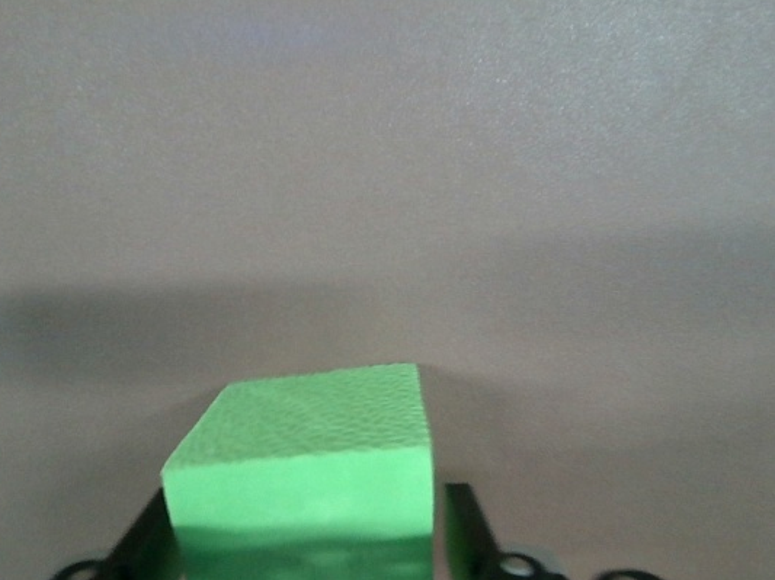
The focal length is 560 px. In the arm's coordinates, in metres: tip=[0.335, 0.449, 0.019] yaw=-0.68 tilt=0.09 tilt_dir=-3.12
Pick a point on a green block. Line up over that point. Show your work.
Green block: pixel (304, 506)
Spot straight below the gripper: (317, 502)
Gap right in the image ≈ 0.002 m
Gap up in the image ≈ 0.023 m
Image right, in the arm's axes = (cos(yaw), sin(yaw)) = (cos(-0.68), sin(-0.68)) = (0.778, -0.629)
Image up, in the arm's axes = (-sin(yaw), cos(yaw)) = (0.629, 0.778)
Move = gap right × image right + gap up × image up = 0.002 × (0.778, -0.629) + 0.023 × (0.629, 0.778) = (0.016, 0.017) m
Goal = tip + move = (0.335, 0.449) + (0.016, 0.017) = (0.351, 0.466) m
Distance to move = √(0.016² + 0.017²) = 0.023 m
Lined up to begin with (within 0.02 m)? 0.023 ≥ 0.02, so no
